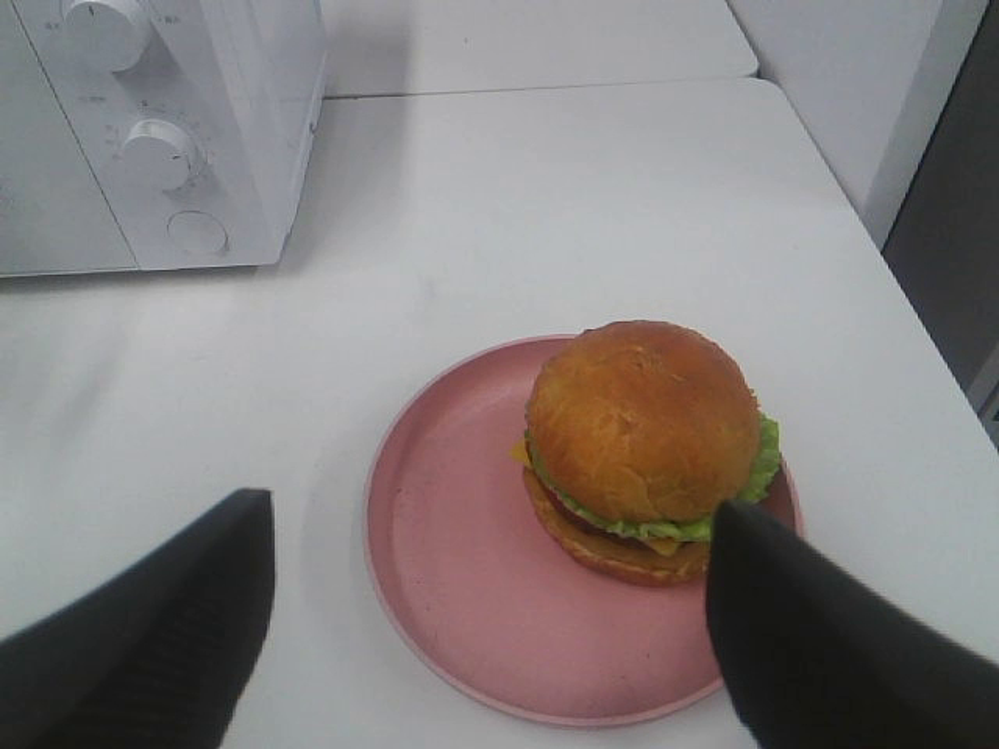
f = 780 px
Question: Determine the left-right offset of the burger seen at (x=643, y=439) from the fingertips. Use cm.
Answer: 5.9 centimeters right.

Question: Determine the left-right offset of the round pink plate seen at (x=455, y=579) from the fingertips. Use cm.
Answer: 1.7 centimeters left.

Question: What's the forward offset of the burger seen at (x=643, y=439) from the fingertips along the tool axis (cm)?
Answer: 16.8 centimeters.

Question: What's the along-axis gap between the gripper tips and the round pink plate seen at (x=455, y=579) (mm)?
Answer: 195 millimeters.

